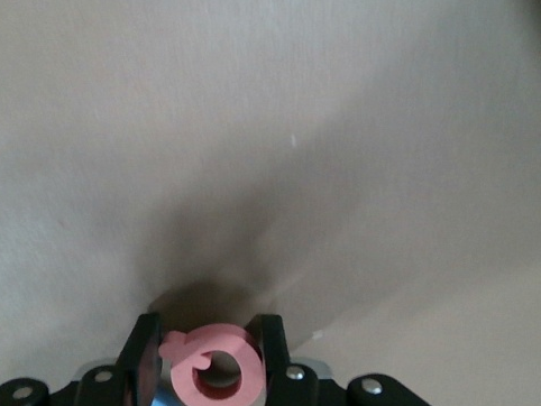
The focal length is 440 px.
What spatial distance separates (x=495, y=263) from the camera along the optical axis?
0.540 ft

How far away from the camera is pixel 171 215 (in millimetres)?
149

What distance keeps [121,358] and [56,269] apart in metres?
0.045

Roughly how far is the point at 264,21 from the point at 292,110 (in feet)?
0.098

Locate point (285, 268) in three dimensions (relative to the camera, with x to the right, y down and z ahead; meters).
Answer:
(0.005, 0.023, 0.158)

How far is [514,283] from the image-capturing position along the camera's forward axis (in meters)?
0.167

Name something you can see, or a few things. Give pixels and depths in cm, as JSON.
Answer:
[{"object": "pink-red letter", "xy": [214, 370], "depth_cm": 16.3}]

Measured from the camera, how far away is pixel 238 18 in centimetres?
13.5

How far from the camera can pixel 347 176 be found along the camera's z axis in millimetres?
152

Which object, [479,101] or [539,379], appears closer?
[479,101]

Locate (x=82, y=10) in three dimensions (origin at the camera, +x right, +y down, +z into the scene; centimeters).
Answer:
(-6.0, -6.1, 13.0)

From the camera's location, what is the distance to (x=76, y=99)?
13.7 cm

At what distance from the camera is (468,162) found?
0.154 meters

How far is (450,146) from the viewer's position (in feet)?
0.499

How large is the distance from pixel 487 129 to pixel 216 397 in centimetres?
13.3

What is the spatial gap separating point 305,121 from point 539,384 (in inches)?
5.43
